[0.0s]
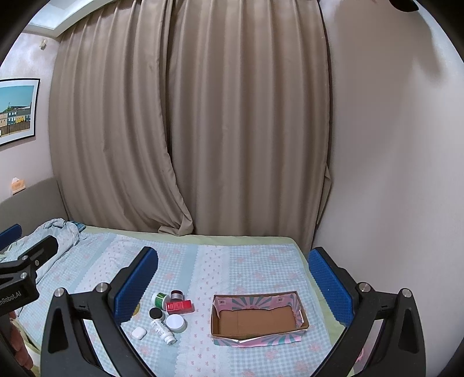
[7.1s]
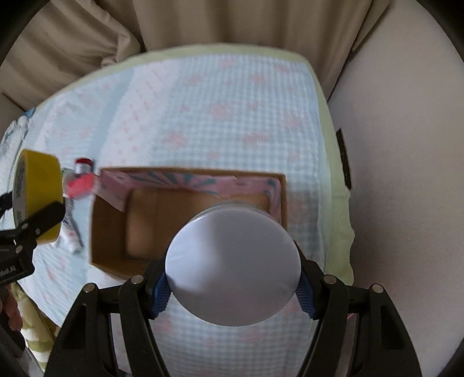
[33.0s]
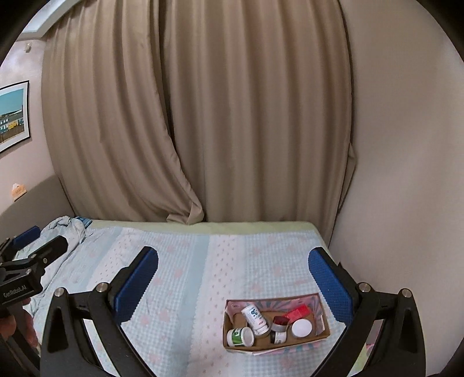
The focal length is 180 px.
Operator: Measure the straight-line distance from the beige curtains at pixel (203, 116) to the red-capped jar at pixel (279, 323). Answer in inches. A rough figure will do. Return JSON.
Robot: {"result_in": 34}
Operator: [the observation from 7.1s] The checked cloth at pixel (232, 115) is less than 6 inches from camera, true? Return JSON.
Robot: {"result": false}
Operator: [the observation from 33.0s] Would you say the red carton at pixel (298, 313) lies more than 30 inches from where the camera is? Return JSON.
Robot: {"result": false}
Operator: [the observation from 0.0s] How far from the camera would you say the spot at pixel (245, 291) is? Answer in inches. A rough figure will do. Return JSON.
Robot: {"result_in": 27}
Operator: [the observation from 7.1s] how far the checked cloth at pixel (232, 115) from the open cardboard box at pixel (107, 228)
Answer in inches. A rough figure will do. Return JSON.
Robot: {"result_in": 14}
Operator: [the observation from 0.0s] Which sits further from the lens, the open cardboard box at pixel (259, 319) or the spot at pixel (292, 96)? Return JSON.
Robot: {"result": "spot at pixel (292, 96)"}
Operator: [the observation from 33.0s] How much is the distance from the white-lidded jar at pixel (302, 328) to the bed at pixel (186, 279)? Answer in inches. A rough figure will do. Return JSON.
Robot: {"result_in": 19}
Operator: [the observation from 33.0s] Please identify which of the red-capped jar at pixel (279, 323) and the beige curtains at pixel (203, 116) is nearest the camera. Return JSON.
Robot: {"result": "red-capped jar"}
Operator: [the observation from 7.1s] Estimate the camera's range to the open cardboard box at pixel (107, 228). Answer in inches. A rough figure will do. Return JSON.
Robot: {"result_in": 10}
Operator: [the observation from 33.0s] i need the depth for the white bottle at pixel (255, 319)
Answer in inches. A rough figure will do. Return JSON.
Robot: {"result_in": 17}
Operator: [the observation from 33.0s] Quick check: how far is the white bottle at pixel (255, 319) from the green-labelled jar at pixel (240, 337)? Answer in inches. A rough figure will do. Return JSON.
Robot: {"result_in": 3}
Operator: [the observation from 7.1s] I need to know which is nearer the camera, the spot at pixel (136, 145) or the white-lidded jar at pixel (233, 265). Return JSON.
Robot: {"result": "white-lidded jar at pixel (233, 265)"}
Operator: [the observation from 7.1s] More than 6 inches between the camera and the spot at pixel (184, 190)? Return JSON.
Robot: {"result": true}
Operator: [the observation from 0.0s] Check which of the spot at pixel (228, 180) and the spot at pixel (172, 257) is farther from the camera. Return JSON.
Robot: {"result": "spot at pixel (228, 180)"}
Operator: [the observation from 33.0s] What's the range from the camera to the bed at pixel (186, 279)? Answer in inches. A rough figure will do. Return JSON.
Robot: {"result_in": 27}
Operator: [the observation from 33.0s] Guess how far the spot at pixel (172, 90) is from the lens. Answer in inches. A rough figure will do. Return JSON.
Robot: {"result_in": 27}
